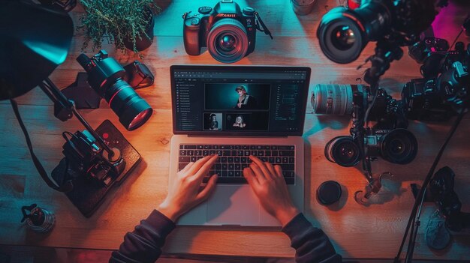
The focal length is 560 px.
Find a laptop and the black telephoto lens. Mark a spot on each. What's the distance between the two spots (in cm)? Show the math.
Laptop: pixel (238, 134), depth ≈ 131.2 cm
Black telephoto lens: pixel (115, 89), depth ≈ 127.0 cm
Gap across the image ≈ 29.7 cm
Depth gap = 131.2 − 127.0 = 4.2 cm
Total distance = √(gap across the image² + depth gap²) = √(29.7² + 4.2²) = 30.0 cm
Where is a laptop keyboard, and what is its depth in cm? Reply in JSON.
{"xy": [239, 159], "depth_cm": 130.8}
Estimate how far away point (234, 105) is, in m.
1.29
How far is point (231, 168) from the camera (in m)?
1.30
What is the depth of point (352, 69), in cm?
140.0
